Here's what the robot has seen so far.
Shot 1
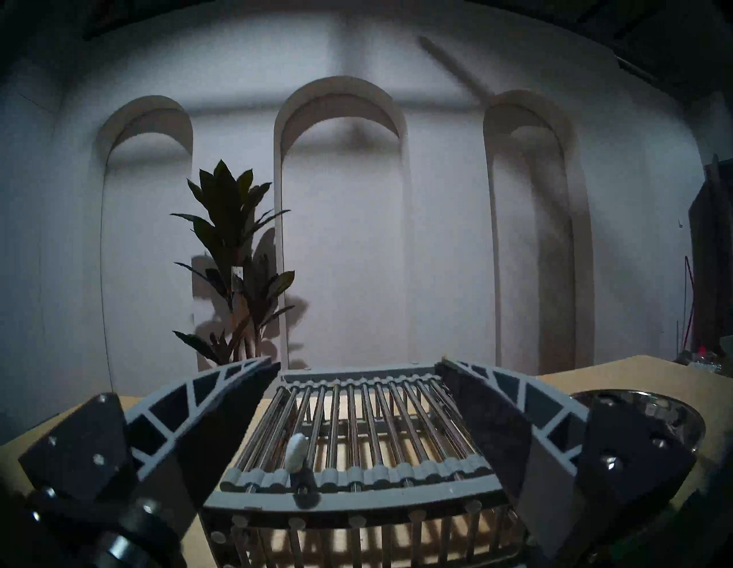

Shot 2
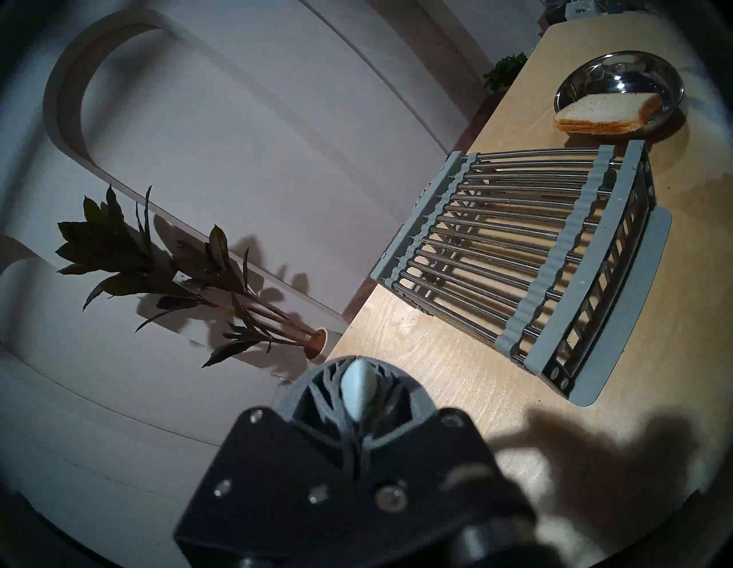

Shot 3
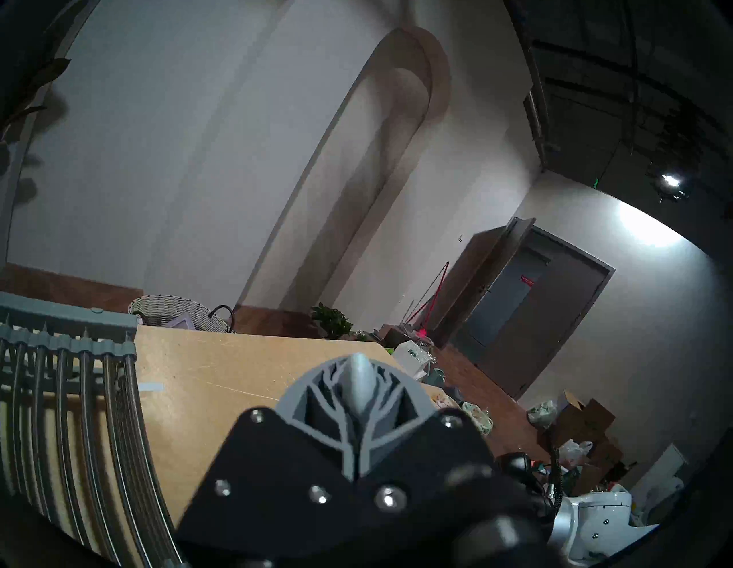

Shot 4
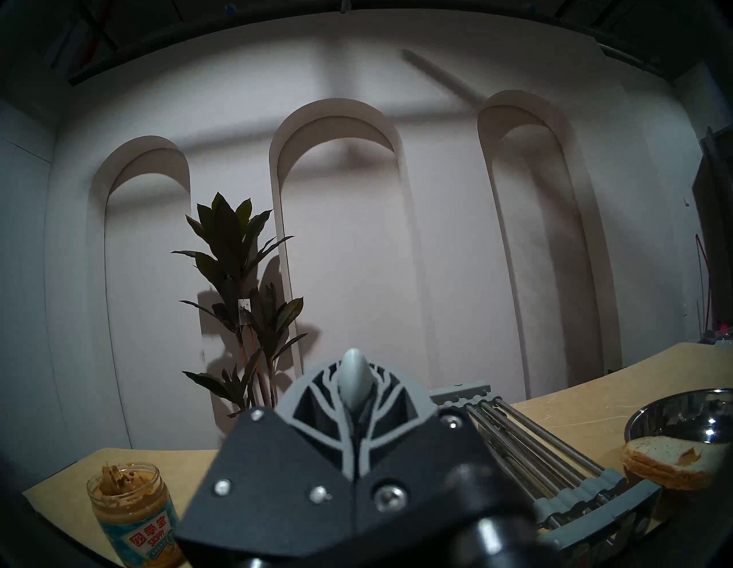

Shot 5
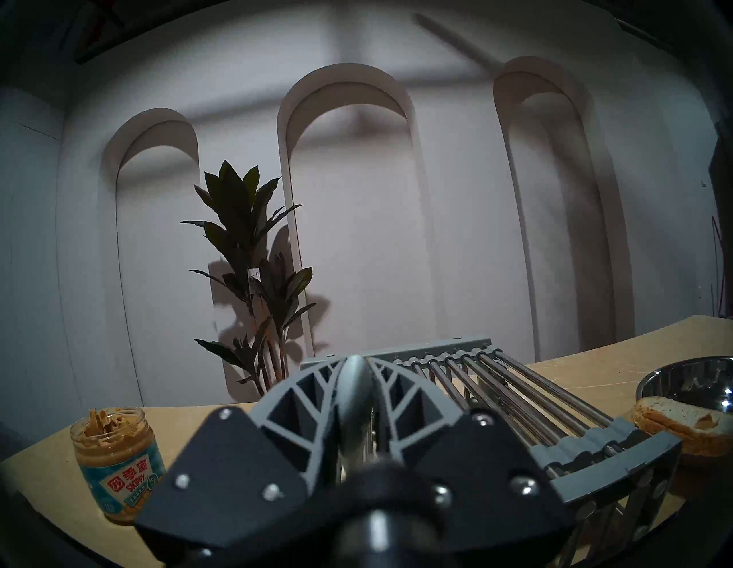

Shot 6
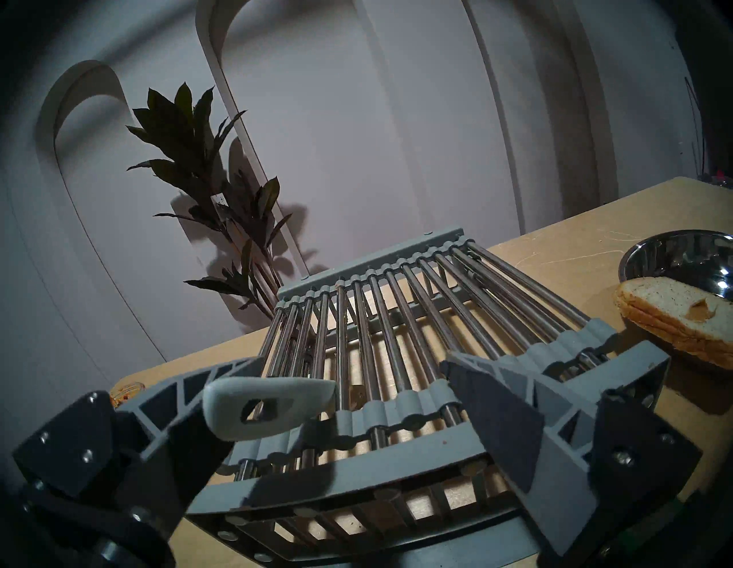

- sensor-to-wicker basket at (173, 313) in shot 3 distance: 3.7 feet
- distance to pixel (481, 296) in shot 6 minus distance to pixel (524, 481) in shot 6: 0.4 feet
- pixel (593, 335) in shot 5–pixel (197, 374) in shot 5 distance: 8.8 feet
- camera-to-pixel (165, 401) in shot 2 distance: 5.3 feet
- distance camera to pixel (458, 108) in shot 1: 5.4 feet
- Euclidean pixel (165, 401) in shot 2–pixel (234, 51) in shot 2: 6.7 feet
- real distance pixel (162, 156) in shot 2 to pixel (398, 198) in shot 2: 4.4 feet
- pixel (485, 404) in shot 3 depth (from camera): 9.6 feet
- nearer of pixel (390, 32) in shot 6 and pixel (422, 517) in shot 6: pixel (422, 517) in shot 6
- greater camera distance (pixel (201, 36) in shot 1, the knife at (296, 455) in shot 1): pixel (201, 36) in shot 1
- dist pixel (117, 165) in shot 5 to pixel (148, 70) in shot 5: 2.3 feet
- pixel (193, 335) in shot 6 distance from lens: 6.1 feet
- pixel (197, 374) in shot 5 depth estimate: 5.6 feet
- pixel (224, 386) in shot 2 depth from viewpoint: 5.7 feet
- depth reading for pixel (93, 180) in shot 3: 3.5 feet
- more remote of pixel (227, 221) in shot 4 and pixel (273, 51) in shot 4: pixel (273, 51) in shot 4
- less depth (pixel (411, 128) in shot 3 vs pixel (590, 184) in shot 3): pixel (411, 128) in shot 3
